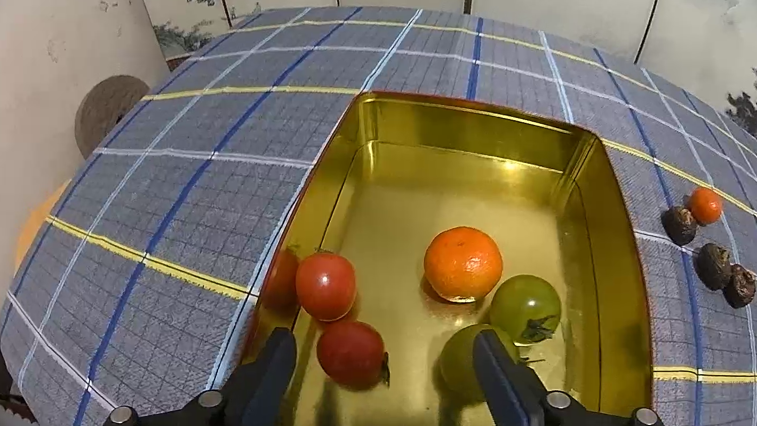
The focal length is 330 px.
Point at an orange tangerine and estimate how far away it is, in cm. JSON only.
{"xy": [464, 262], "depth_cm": 15.4}
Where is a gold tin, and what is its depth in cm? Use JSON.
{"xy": [616, 260], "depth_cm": 15.3}
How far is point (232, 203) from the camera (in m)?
0.223
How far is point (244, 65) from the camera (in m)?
0.355
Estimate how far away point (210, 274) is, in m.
0.192
